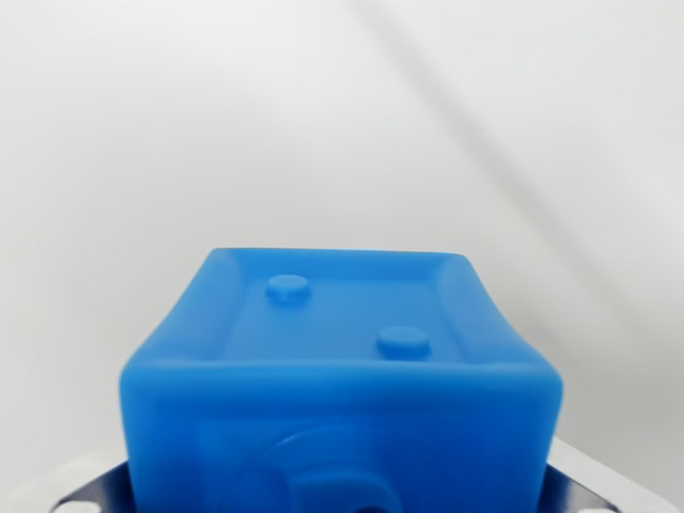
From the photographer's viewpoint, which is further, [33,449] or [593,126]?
[33,449]

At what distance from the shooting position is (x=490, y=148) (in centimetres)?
19.5

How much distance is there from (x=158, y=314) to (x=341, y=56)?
0.12 metres

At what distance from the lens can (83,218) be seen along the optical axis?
0.20 metres

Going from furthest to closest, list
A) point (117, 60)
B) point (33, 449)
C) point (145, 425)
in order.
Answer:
1. point (33, 449)
2. point (117, 60)
3. point (145, 425)

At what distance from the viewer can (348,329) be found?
0.08 meters

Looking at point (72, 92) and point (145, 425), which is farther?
point (72, 92)

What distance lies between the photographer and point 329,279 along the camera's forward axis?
0.10 metres

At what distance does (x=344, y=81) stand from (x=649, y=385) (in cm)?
17.2

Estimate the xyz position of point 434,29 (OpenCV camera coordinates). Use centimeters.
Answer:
(2.8, -7.7, 18.3)

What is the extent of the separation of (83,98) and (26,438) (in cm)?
14.2

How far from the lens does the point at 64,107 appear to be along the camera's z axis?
0.19 m

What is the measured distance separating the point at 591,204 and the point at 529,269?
0.107 ft

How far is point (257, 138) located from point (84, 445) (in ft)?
0.48

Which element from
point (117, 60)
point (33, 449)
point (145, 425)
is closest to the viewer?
point (145, 425)

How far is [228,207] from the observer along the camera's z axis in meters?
0.20

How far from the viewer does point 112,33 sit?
182 mm

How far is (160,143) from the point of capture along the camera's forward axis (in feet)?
0.63

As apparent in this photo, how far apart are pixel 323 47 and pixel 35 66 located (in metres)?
0.10

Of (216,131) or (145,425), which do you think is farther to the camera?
(216,131)

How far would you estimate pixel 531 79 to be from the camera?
188 mm

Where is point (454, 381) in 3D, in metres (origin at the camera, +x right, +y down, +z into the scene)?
(0.014, 0.016, 0.070)

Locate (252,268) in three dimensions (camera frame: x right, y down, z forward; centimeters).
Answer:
(-1.8, 0.2, 10.2)
